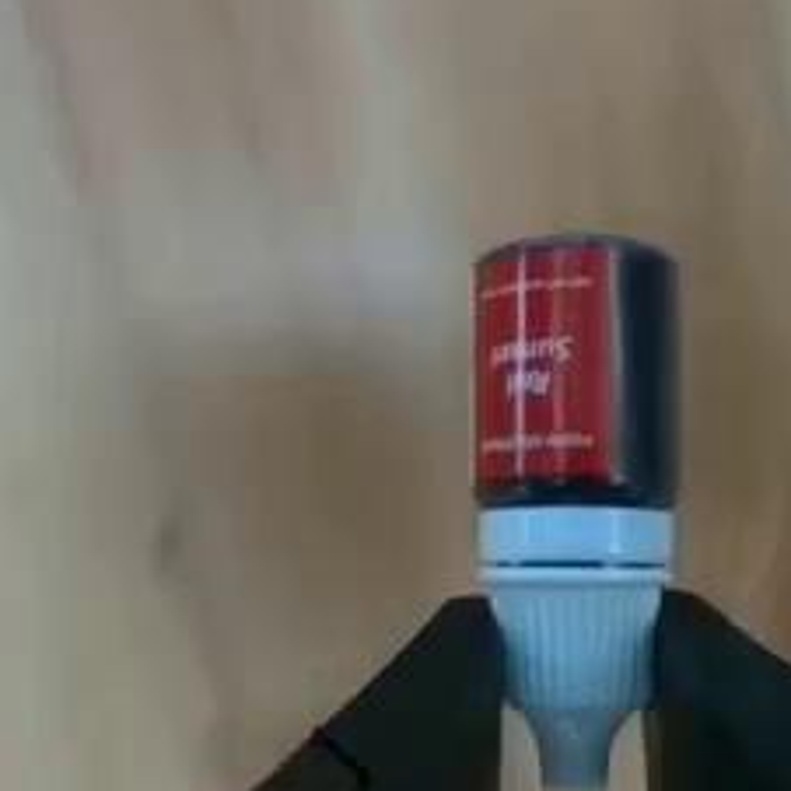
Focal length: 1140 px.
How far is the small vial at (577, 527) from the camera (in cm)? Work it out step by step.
Real span ≈ 4.8 cm
Opposite edges: (577, 236), (577, 789)
Span in the image = 789 − 236 = 553 px
Distance = focal length × real span ÷ span in the image = 1140 × 4.8 ÷ 553 = 9.9 cm
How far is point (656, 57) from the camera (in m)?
0.116
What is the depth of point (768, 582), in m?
0.126
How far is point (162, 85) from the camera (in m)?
0.121
